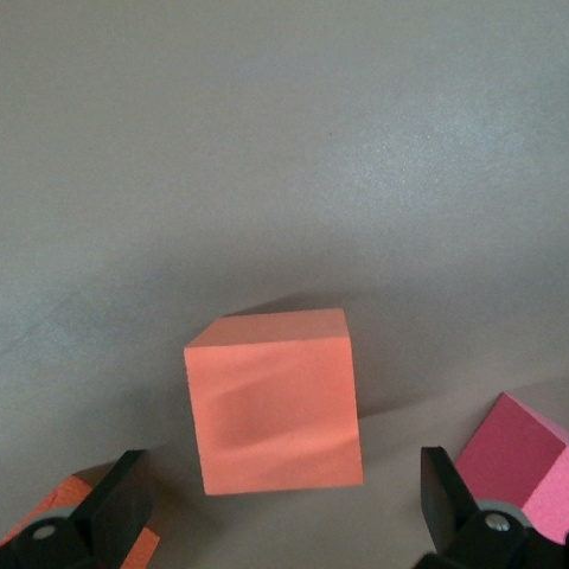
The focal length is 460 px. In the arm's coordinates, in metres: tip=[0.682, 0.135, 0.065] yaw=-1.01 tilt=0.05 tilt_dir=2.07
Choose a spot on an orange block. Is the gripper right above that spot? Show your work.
Orange block: at (270, 376)
Going straight down, the gripper lands at: (290, 437)
Gap right in the picture ≈ -0.007 m
Gap up in the picture ≈ 0.025 m
Picture right, in the arm's axes = (cos(yaw), sin(yaw)) = (cos(-1.01), sin(-1.01)) = (0.532, -0.847)
Picture up, in the arm's axes = (-sin(yaw), cos(yaw)) = (0.847, 0.532)
Move = gap right × picture right + gap up × picture up = -0.007 × (0.532, -0.847) + 0.025 × (0.847, 0.532) = (0.017, 0.019) m
Target = tip + move = (0.682, 0.135) + (0.017, 0.019) = (0.699, 0.154) m
Length of the move = √(0.017² + 0.019²) = 0.025 m
Lined up (within 0.02 m)? 0.025 ≥ 0.02, so no
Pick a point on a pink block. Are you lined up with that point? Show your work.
Pink block: at (520, 461)
Going straight down, the gripper lands at: (290, 437)
Gap right in the picture ≈ 0.097 m
Gap up in the picture ≈ -0.019 m
Picture right, in the arm's axes = (cos(yaw), sin(yaw)) = (cos(-1.01), sin(-1.01)) = (0.532, -0.847)
Picture up, in the arm's axes = (-sin(yaw), cos(yaw)) = (0.847, 0.532)
Move = gap right × picture right + gap up × picture up = 0.097 × (0.532, -0.847) + (-0.019) × (0.847, 0.532) = (0.036, -0.092) m
Target = tip + move = (0.682, 0.135) + (0.036, -0.092) = (0.718, 0.043) m
Length of the move = √(0.036² + (-0.092)²) = 0.099 m
Lined up (within 0.02 m)? 0.099 ≥ 0.02, so no
